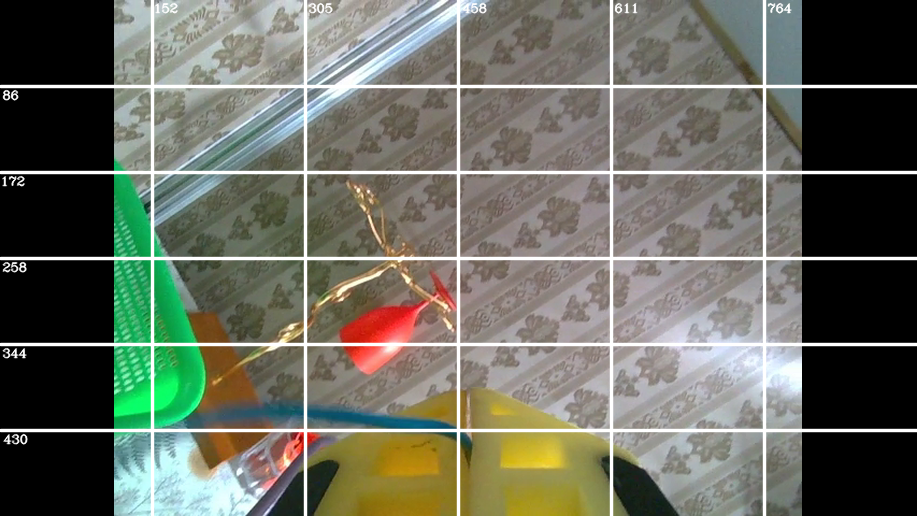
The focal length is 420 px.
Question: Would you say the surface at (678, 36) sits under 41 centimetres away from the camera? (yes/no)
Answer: no

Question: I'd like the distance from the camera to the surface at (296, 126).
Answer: approx. 71.7 centimetres

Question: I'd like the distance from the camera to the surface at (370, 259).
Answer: approx. 70.3 centimetres

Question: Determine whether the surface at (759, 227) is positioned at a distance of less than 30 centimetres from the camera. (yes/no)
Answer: no

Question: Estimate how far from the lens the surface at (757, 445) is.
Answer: approx. 64.3 centimetres

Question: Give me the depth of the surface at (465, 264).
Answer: approx. 69.1 centimetres

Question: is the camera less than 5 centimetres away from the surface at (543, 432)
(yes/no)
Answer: no

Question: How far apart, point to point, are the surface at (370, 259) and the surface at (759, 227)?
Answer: approx. 63.0 centimetres

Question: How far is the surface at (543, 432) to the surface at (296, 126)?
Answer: approx. 75.7 centimetres

